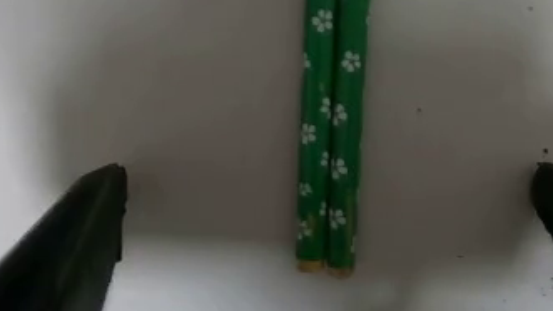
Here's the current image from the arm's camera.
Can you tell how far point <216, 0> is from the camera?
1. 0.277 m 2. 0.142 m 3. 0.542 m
2
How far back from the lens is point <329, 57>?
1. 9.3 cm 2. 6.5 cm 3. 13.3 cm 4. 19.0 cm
3
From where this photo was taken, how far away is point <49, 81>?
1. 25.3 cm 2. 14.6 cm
2
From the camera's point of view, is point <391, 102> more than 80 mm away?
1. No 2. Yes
2
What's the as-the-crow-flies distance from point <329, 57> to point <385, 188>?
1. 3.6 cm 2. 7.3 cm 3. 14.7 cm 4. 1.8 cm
1
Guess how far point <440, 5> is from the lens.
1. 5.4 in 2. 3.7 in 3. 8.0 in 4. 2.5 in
1
